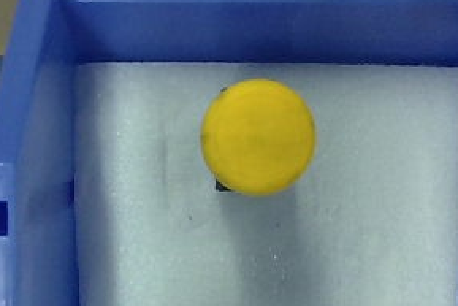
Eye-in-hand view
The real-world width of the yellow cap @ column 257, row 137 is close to thirty-seven millimetres.
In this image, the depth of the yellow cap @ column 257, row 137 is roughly two hundred forty millimetres.
